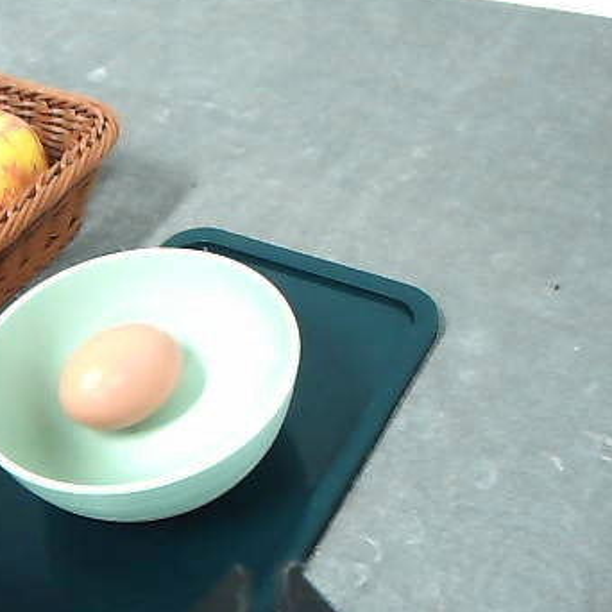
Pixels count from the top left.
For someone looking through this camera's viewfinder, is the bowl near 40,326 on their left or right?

left

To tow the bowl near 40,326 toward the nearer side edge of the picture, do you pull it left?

yes

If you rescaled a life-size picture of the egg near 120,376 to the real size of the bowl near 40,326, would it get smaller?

no

